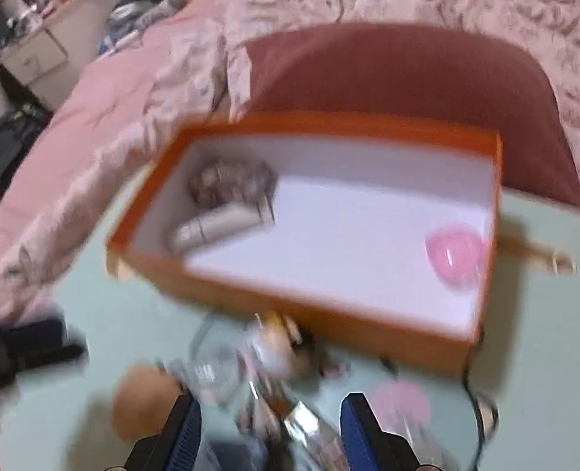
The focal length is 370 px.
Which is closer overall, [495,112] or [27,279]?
[495,112]

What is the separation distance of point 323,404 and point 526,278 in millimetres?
153

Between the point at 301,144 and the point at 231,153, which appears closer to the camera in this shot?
the point at 301,144

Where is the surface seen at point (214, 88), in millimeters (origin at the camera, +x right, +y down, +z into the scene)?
(-127, -261, 614)

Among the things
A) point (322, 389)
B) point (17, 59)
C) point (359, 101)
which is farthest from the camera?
point (17, 59)

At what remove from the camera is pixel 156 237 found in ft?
0.978

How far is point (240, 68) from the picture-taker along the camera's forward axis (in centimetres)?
59.2

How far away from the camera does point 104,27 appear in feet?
4.074

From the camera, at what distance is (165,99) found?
61.1 cm

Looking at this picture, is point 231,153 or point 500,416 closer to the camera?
point 500,416

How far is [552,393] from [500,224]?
120mm

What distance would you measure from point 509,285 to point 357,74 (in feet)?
0.642

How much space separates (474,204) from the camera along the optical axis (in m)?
0.236

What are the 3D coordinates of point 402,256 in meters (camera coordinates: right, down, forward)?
(0.075, 0.012, 0.241)

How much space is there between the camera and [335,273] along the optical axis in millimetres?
250

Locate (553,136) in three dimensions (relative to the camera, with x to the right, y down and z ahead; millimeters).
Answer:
(209, -90, 240)

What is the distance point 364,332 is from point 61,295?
32.3 centimetres

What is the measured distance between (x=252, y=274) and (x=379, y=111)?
0.158 metres

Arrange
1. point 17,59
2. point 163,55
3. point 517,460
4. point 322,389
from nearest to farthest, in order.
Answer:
1. point 517,460
2. point 322,389
3. point 163,55
4. point 17,59

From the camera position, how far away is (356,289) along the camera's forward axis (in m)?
0.239

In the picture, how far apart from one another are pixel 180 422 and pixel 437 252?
18.7 cm

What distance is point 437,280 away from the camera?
0.731 feet

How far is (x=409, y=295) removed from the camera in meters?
0.223
